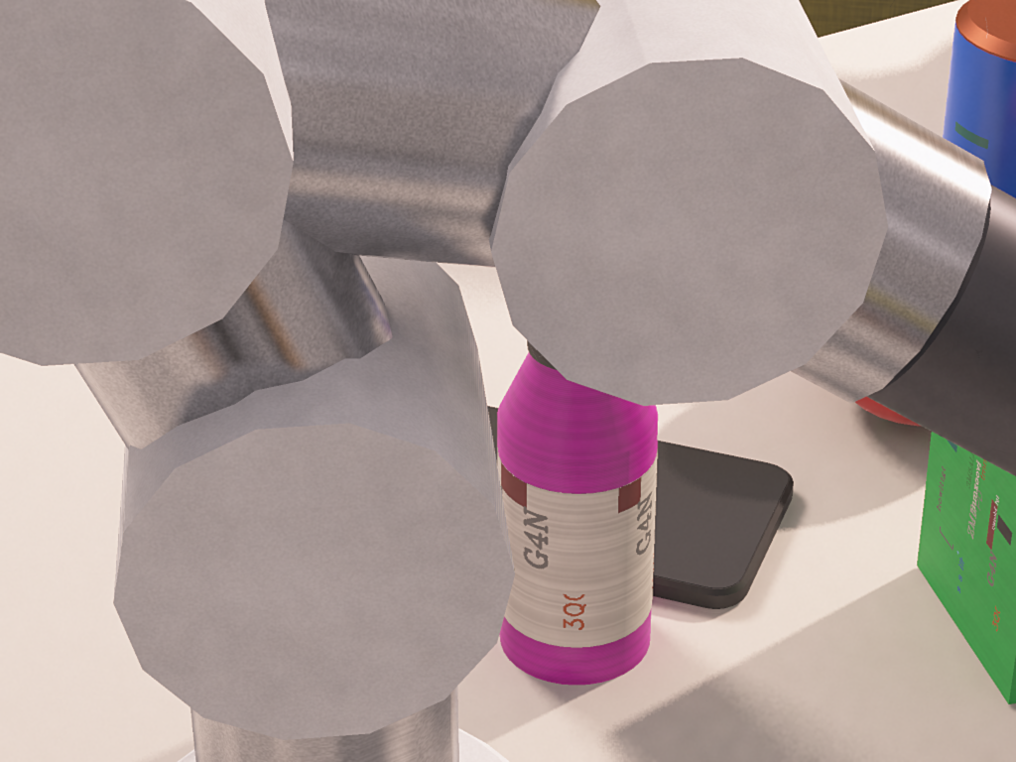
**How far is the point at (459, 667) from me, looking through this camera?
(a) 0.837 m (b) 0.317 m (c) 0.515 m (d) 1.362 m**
c

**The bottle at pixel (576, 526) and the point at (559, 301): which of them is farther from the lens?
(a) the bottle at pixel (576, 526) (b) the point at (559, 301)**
a

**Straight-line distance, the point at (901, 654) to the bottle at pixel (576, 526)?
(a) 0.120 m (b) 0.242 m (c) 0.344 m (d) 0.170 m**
a

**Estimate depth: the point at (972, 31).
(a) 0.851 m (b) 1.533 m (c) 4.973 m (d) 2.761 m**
a

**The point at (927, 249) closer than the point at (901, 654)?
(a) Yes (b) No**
a

